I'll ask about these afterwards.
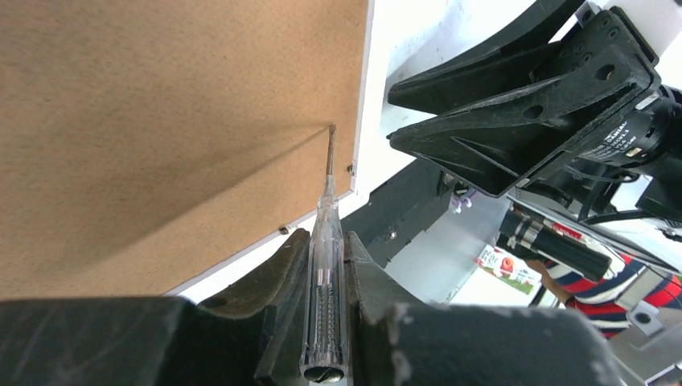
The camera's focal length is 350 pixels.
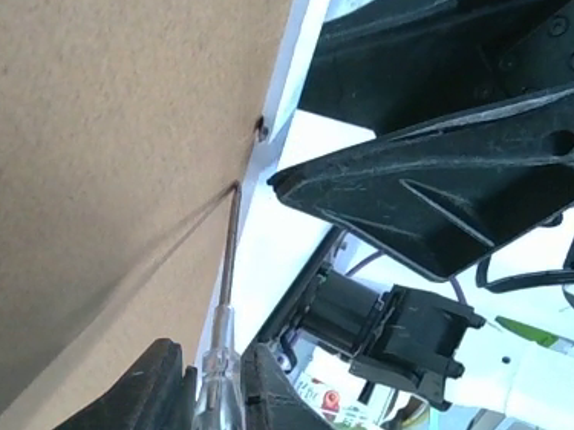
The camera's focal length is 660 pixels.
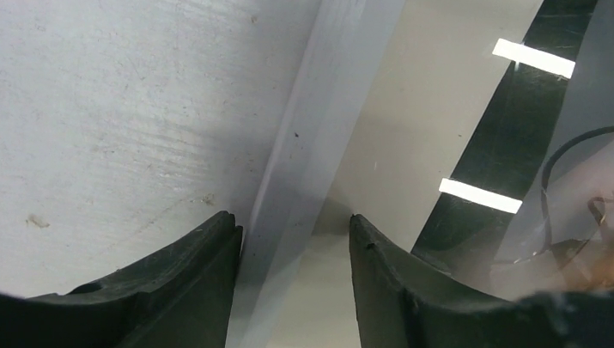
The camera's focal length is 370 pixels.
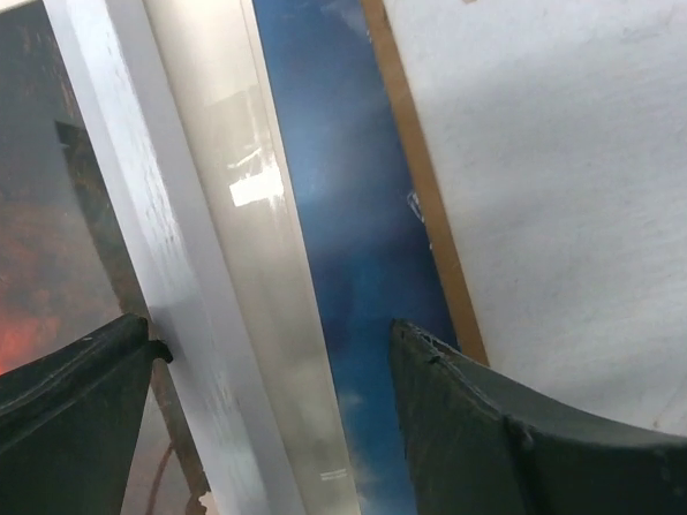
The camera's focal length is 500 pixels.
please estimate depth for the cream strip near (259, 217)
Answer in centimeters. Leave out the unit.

15.4

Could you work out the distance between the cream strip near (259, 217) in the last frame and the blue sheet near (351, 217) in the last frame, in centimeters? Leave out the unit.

2.8

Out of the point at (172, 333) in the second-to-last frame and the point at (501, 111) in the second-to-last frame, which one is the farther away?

point at (501, 111) in the second-to-last frame

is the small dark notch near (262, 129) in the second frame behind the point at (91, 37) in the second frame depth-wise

Yes

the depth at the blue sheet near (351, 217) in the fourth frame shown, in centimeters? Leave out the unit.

15.2

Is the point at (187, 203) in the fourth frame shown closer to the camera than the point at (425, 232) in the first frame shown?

Yes

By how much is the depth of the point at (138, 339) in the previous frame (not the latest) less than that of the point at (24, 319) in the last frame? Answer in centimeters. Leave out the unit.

10.7

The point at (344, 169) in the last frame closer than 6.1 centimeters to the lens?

No

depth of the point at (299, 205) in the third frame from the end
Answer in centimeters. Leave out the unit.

20.0

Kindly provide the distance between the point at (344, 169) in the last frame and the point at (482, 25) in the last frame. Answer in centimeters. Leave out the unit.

5.3

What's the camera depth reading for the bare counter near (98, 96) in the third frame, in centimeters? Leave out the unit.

13.3

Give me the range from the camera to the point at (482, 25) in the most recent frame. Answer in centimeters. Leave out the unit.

14.2

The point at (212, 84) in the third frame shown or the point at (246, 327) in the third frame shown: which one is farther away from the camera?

point at (246, 327) in the third frame shown

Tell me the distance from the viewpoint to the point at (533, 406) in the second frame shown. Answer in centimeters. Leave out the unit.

51.7

